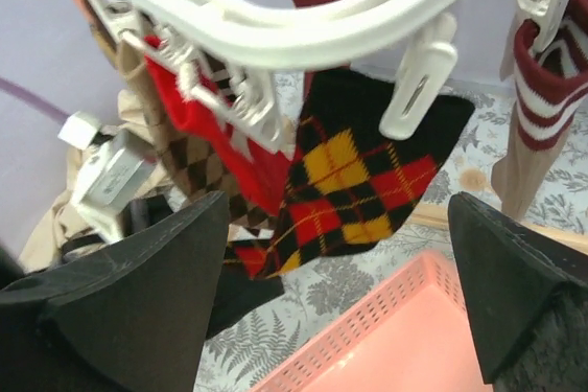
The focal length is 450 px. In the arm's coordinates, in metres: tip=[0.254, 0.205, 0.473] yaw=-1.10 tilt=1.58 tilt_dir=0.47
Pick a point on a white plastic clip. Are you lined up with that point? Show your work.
White plastic clip: pixel (416, 78)
Going straight down, the gripper lands: below the image
Error right in the image ≈ 0.031 m
Error up in the image ≈ 0.047 m
Image right, in the arm's axes = (cos(yaw), sin(yaw)) = (cos(-1.10), sin(-1.10)) = (0.454, -0.891)
Image up, in the arm's axes = (-sin(yaw), cos(yaw)) = (0.891, 0.454)
Move = error right × image right + error up × image up = 0.031 × (0.454, -0.891) + 0.047 × (0.891, 0.454) = (0.056, -0.006) m
Goal = tip + move = (0.254, 0.205) + (0.056, -0.006) = (0.310, 0.199) m
Length of the move = √(0.056² + (-0.006)²) = 0.056 m
Lined up (within 0.02 m)? 0.056 ≥ 0.02, so no
